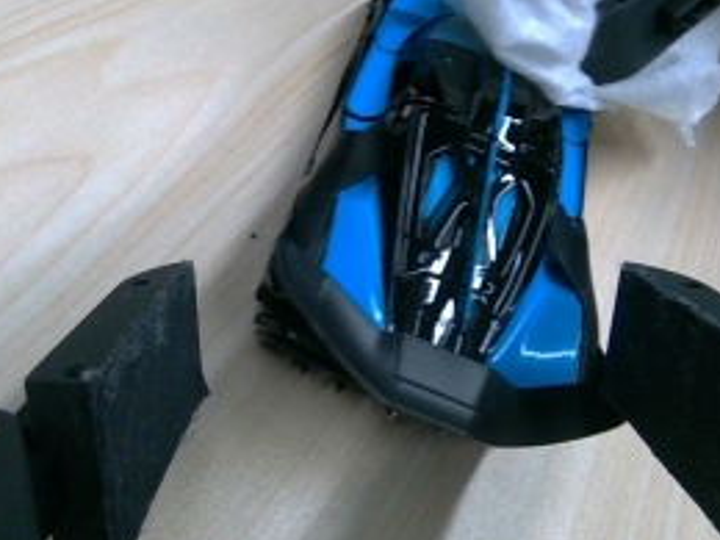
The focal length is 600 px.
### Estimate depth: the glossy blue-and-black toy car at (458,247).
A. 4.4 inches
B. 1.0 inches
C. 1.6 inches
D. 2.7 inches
A

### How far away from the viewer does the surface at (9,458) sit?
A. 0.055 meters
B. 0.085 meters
A

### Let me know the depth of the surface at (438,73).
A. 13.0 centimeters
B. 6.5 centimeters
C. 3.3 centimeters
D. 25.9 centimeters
A

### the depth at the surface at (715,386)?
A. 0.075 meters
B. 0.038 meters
A

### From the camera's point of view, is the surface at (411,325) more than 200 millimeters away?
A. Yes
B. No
B

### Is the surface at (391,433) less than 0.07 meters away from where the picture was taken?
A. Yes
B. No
B

